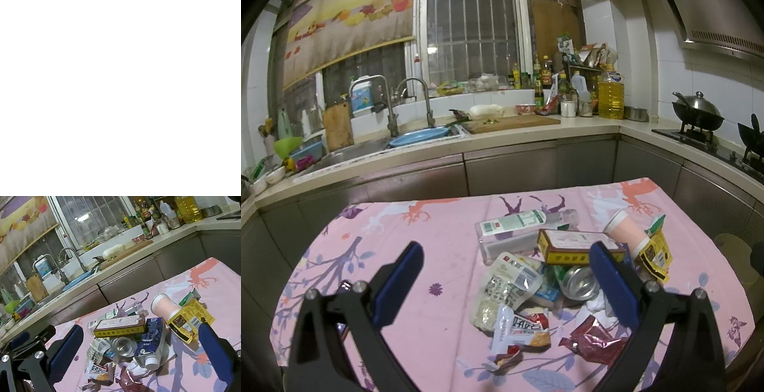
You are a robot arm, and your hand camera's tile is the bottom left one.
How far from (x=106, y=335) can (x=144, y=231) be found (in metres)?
1.12

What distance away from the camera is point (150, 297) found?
545 mm

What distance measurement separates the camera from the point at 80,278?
3.258 feet

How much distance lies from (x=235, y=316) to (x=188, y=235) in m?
0.72

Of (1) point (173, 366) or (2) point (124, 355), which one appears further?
(2) point (124, 355)

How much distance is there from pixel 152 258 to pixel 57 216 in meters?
1.10

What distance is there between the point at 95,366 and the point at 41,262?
1.25m

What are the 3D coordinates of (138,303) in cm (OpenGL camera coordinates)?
(7.1, -3.9, -55.8)

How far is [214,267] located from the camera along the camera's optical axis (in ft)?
1.42

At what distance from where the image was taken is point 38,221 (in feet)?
3.68

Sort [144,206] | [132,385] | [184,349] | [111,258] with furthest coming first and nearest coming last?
[144,206] → [111,258] → [184,349] → [132,385]

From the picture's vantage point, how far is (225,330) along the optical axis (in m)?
0.24

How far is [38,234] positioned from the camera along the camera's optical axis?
1173mm

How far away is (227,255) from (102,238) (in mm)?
1062

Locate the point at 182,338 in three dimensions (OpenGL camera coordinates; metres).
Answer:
(0.133, -0.100, -0.272)

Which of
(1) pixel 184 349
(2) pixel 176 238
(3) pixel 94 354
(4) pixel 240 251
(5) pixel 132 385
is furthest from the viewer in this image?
(2) pixel 176 238

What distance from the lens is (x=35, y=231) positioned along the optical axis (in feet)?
3.79

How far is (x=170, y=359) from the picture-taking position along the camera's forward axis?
272mm

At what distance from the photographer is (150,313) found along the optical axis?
17.84 inches

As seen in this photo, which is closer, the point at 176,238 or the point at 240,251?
the point at 240,251

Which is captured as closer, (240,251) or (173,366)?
(173,366)

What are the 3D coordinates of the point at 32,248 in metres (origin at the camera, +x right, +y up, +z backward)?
(-0.986, 0.463, -1.233)

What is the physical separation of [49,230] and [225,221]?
1.48 metres
